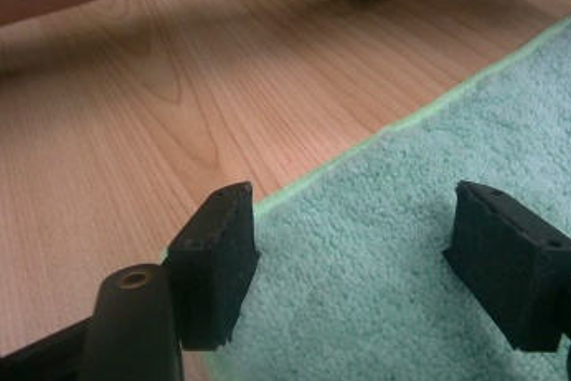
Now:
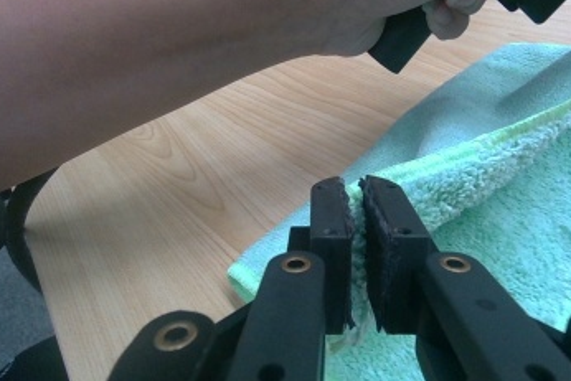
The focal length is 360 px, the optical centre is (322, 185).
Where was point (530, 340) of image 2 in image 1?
on the gripper
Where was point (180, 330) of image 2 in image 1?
on the gripper
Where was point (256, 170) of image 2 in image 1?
[278, 104]
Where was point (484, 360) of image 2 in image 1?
on the gripper
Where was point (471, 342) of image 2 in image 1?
on the gripper
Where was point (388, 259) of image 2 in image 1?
on the gripper
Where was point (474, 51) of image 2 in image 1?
out of view
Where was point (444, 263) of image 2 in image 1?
on the gripper
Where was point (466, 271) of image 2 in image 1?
on the gripper
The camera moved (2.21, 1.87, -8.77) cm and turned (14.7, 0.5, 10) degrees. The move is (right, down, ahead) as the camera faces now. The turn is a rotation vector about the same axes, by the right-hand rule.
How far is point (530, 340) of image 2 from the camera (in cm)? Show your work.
Match in image 1: it moves with the camera, so can't triangulate
Depth ≈ 5.0 cm
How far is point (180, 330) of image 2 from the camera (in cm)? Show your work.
Match in image 1: it moves with the camera, so can't triangulate
Depth ≈ 5.6 cm
